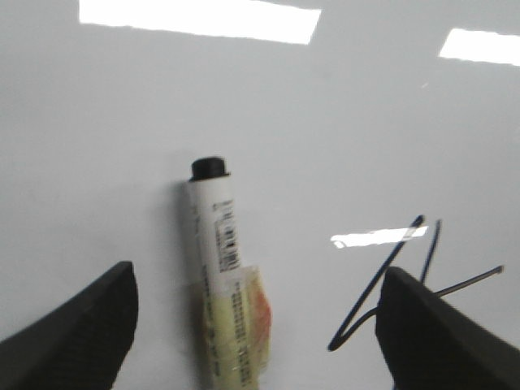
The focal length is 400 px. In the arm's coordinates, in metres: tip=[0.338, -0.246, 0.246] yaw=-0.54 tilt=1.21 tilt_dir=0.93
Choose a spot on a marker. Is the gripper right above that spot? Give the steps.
Marker: at (223, 269)
Where the gripper would land: (213, 372)
Offset right in the picture ≈ -0.005 m, after correcting for the viewing angle (in raw pixels, the point is right of the landing spot)
Offset up in the picture ≈ 0.025 m
Picture right, in the arm's axes = (cos(yaw), sin(yaw)) = (cos(-0.54), sin(-0.54)) = (0.858, -0.514)
Picture up, in the arm's axes = (-sin(yaw), cos(yaw)) = (0.514, 0.858)
Move = offset right * picture right + offset up * picture up = -0.005 * (0.858, -0.514) + 0.025 * (0.514, 0.858) = (0.009, 0.024) m
New position = tip + move = (0.338, -0.246) + (0.009, 0.024) = (0.347, -0.222) m
Distance to move = sqrt(0.009^2 + 0.024^2) = 0.026 m
Lined up (within 0.02 m)? 0.026 >= 0.02, so no
